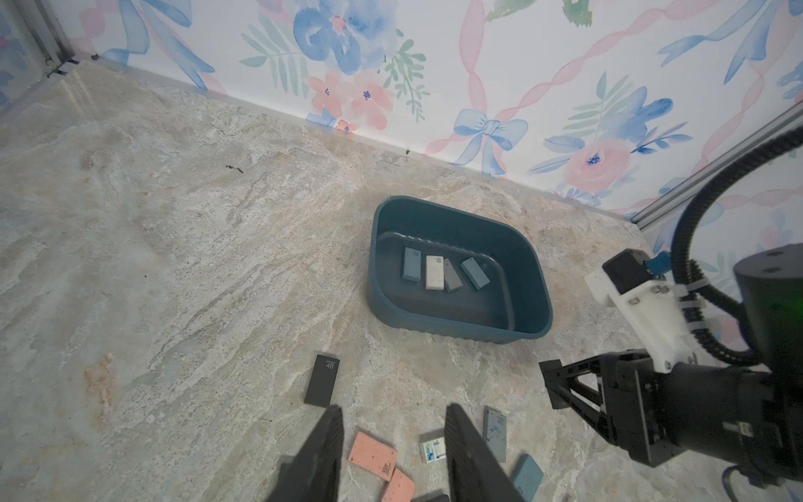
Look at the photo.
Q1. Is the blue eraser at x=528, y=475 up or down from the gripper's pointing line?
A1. down

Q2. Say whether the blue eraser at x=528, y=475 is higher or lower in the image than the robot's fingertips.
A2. lower

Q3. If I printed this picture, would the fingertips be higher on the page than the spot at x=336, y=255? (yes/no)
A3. no

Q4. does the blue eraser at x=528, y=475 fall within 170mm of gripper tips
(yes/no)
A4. no

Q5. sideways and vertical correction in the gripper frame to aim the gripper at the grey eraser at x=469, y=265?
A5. right: 112mm, down: 119mm

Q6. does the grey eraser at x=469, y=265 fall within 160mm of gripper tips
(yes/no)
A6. no

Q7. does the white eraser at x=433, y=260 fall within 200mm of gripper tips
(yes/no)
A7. no

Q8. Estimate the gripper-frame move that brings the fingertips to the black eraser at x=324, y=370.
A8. left: 74mm, down: 142mm, forward: 147mm

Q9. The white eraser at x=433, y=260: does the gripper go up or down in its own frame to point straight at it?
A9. down

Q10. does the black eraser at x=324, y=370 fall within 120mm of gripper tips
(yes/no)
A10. no

